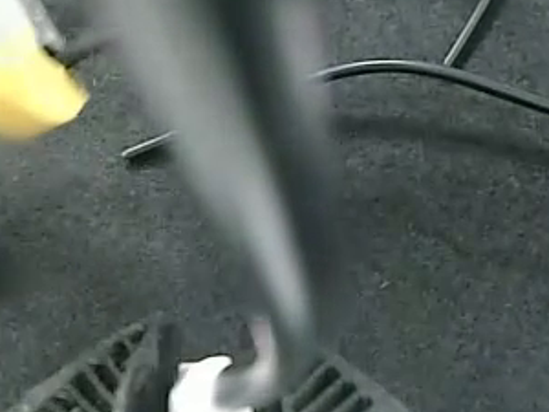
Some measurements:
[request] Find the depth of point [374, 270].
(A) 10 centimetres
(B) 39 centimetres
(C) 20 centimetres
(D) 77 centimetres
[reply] C
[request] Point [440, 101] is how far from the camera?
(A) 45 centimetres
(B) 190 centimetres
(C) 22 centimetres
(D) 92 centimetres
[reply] C
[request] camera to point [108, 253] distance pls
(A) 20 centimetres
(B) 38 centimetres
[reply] A
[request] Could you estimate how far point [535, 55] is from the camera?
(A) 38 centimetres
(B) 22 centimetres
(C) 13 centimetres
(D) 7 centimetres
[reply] B
